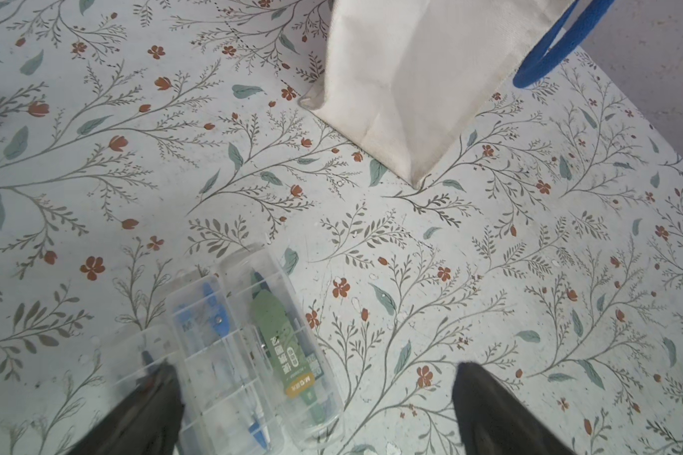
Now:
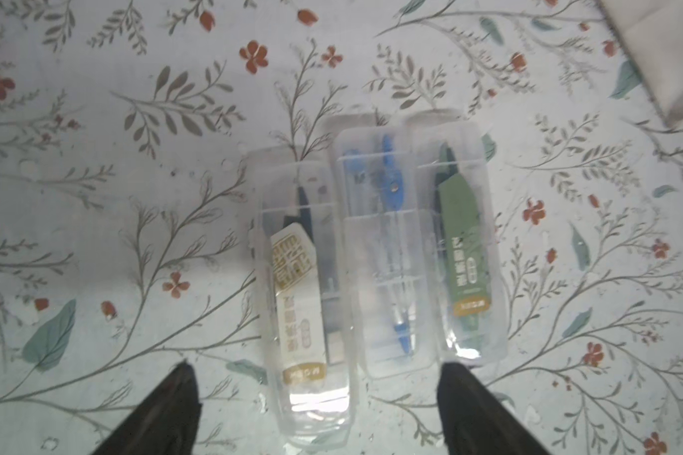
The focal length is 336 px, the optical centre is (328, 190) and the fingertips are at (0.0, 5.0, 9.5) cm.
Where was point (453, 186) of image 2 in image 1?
[260, 300]
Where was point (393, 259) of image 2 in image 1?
[232, 375]
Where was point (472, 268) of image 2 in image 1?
[292, 355]
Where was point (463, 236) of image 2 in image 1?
[278, 334]
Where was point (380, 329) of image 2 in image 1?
[241, 438]
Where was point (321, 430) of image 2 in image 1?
out of view
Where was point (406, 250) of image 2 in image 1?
[240, 363]
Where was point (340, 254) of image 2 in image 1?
[187, 391]
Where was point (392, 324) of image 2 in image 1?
[247, 429]
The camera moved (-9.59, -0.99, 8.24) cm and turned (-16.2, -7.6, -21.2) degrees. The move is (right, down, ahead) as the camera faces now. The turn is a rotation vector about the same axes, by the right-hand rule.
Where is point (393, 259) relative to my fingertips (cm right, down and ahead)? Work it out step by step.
Same point in image 1: (232, 375)
Lens distortion: small
Without the rotation = (232, 375) rotated by (16.2, 7.6, 21.2) degrees = (248, 231)
Disparity in x = 248 − 393 = -145 px
Pixels from centre = 248 − 328 = -80 px
Depth = (focal length × move right − pixels from centre × move ahead) / disparity = (336 × (-9.59) − (-80) × 8.24) / (-145) = (-3222.24 − (-659.2)) / (-145) = -2563.04 / (-145) = 17.7 cm
Right of the camera ≈ 3.4 cm
Down from the camera ≈ 3.4 cm
From the fingertips = (right, down, depth) − fingertips = (3.4, 3.4, 17.7) − (0.0, 5.0, 9.5) = (3.4, -1.6, 8.2) cm
Between the fingers? no
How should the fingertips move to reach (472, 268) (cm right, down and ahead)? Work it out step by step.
Same point in image 1: (292, 355)
Lens distortion: small
Without the rotation = (292, 355) rotated by (16.2, 7.6, 21.2) degrees = (302, 236)
Disparity in x = 302 − 472 = -170 px
Pixels from centre = 302 − 328 = -26 px
Depth = (focal length × move right − pixels from centre × move ahead) / disparity = (336 × (-9.59) − (-26) × 8.24) / (-170) = (-3222.24 − (-214.24)) / (-170) = -3008 / (-170) = 17.7 cm
Right of the camera ≈ 7.6 cm
Down from the camera ≈ 3.8 cm
From the fingertips = (right, down, depth) − fingertips = (7.6, 3.8, 17.7) − (0.0, 5.0, 9.5) = (7.6, -1.2, 8.2) cm
Between the fingers? no
